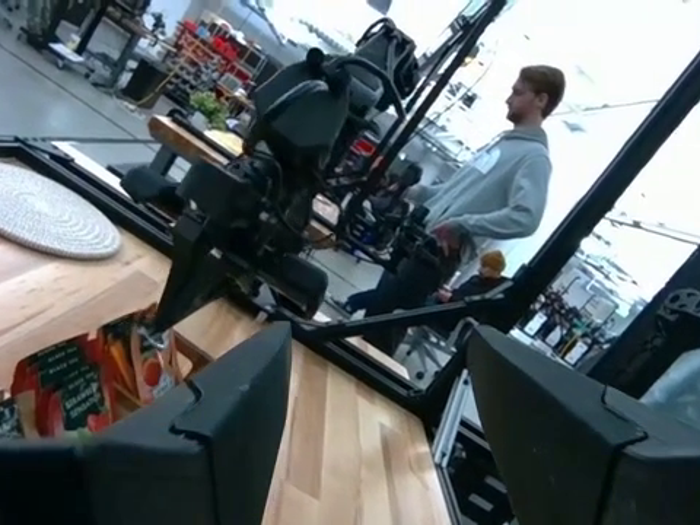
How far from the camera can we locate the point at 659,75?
11.956 ft

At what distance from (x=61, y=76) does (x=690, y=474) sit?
5656mm

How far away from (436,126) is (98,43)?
3.524 meters

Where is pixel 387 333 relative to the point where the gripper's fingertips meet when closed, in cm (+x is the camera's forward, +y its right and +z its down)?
(62.9, 4.8, 9.0)

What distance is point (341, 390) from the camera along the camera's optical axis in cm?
68.5

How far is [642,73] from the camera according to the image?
369.0 cm

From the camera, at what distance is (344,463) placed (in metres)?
0.524

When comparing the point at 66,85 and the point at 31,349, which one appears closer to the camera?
the point at 31,349

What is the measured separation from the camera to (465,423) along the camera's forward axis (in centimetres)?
82.7

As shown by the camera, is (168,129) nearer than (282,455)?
No

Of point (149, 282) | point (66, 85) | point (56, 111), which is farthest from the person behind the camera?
point (66, 85)

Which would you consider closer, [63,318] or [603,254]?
[63,318]

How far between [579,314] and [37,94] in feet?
16.007

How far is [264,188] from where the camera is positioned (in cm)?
38.4

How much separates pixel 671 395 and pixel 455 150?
2554 mm

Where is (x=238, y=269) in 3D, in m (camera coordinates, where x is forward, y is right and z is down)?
(0.377, -0.089, 0.005)

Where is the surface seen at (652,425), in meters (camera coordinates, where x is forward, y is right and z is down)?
(0.063, 0.041, 0.022)

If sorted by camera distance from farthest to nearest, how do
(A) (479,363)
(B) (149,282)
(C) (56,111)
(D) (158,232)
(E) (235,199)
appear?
(C) (56,111) > (D) (158,232) > (B) (149,282) > (E) (235,199) > (A) (479,363)

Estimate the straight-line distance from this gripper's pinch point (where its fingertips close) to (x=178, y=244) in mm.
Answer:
307

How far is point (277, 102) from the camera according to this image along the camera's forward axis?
329mm

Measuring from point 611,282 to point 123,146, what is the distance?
4.299 meters

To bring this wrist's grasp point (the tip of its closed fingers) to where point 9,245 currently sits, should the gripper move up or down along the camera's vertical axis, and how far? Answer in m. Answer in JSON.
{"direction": "up", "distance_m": 0.037}

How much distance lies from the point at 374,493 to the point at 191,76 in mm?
4955

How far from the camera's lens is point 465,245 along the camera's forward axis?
6.551 feet

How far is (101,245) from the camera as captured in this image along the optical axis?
0.587 m

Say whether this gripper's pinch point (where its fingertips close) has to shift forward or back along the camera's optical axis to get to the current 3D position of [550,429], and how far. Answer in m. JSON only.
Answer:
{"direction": "back", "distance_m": 0.036}

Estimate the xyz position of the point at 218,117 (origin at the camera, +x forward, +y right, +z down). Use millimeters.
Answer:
(2009, -564, -618)
